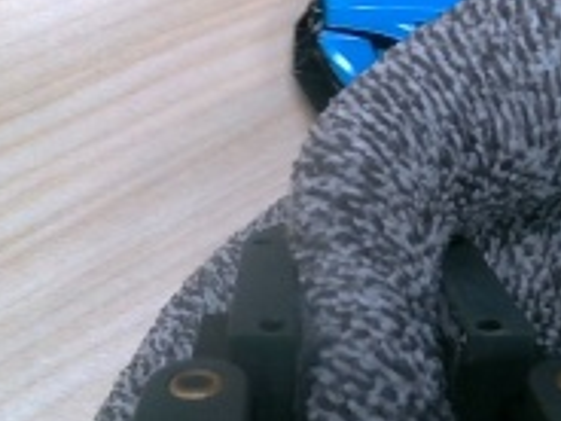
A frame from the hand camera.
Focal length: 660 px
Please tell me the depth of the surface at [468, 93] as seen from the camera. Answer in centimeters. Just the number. 7.9
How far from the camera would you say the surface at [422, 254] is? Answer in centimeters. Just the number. 7.4
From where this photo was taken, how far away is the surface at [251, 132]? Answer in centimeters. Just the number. 14.4
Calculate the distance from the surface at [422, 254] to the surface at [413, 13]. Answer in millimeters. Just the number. 80
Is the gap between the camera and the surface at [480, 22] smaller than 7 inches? yes
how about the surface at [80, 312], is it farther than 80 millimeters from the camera yes
